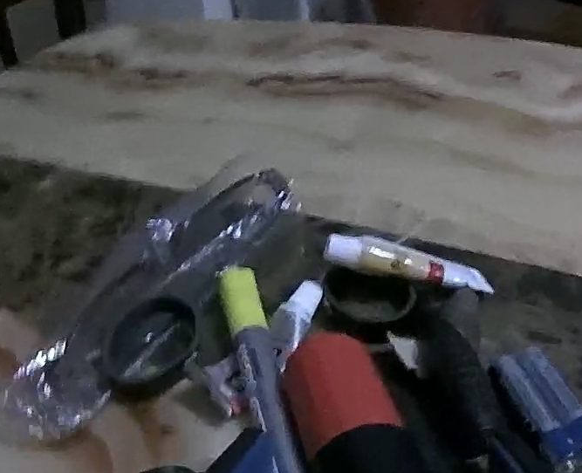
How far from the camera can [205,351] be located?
0.211m

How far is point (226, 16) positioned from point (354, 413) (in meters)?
1.191

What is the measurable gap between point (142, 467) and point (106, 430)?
22 mm

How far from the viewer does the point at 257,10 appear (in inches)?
47.61

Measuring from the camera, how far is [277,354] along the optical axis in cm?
20.2

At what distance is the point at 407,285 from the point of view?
8.55 inches

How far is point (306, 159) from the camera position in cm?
33.1

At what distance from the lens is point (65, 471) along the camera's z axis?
18.4 cm

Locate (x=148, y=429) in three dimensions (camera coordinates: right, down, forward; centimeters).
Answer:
(-4.6, 5.9, 19.5)

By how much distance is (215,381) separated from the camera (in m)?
0.195

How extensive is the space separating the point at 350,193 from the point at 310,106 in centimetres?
11.0

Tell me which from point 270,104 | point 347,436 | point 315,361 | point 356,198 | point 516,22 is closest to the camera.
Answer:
point 347,436

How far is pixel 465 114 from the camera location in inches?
13.98

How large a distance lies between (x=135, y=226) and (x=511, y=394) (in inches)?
7.54

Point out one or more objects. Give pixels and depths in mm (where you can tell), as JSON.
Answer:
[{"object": "yellow marker", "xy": [288, 454]}, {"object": "white tube", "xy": [401, 262], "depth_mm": 216}, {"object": "red-and-black cylinder", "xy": [375, 445], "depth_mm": 148}]

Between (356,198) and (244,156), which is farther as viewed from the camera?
(244,156)

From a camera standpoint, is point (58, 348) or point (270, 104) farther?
point (270, 104)

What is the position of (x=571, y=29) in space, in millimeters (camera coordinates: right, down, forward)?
(416, -325, 898)
